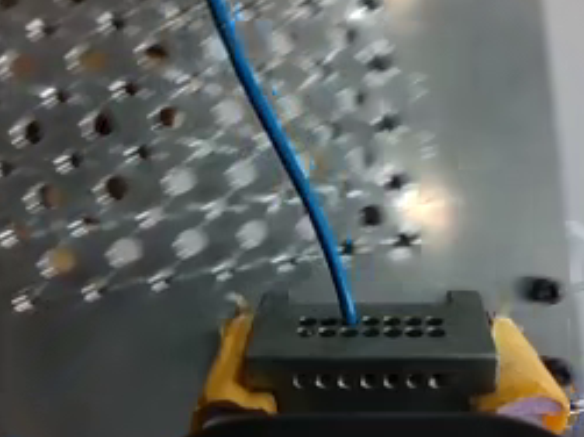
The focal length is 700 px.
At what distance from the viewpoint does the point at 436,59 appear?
9.22 inches

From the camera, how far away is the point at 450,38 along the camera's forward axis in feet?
0.77

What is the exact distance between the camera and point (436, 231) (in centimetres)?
23.6

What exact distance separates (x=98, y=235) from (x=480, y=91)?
0.13m

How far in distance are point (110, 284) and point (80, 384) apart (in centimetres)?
3.2

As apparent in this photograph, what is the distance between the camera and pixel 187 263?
226mm

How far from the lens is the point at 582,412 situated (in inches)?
9.60

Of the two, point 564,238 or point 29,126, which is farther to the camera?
point 564,238

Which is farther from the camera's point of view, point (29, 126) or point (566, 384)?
point (566, 384)

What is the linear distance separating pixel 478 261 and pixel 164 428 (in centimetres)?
11.8

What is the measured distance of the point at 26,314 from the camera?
221mm

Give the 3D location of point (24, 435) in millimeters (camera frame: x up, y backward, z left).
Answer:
(-67, -222, 82)

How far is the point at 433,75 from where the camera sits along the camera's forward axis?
0.768 ft

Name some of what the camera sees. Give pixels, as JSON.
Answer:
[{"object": "connector", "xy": [371, 349]}]

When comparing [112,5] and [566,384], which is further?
[566,384]

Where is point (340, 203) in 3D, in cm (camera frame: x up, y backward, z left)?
(0.5, -23.2, -1.6)

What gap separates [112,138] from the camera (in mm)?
222

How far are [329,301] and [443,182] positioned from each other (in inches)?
2.21
